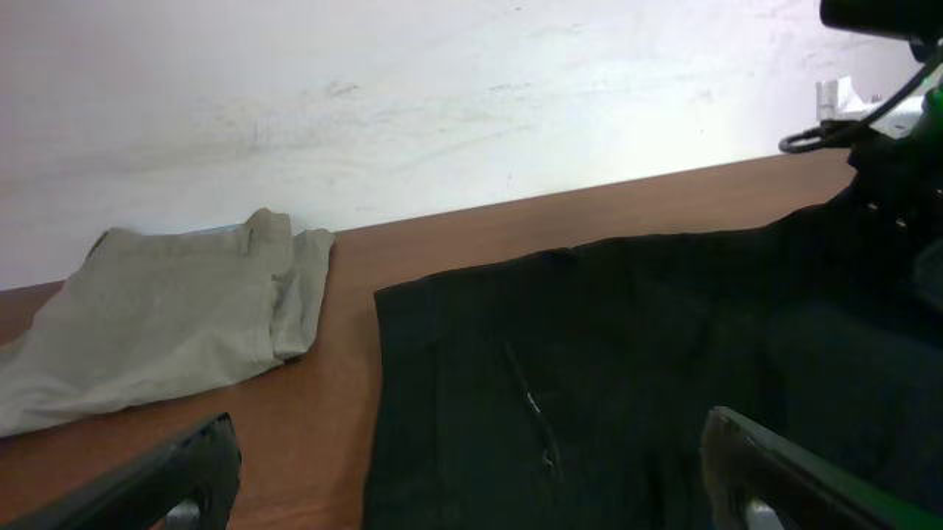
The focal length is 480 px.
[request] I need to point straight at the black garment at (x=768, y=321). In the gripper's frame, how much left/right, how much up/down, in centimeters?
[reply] right by 22.2, then down by 12.2
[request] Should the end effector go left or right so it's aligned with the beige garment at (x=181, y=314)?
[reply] left
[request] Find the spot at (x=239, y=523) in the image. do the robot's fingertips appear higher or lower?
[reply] higher
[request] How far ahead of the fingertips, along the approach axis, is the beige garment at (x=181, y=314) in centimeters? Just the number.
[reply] 29.2
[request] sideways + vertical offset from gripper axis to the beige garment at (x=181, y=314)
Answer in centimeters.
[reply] left by 26.1, then down by 15.4
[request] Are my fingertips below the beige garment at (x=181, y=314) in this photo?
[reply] yes
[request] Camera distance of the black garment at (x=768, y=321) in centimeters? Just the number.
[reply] 35.6
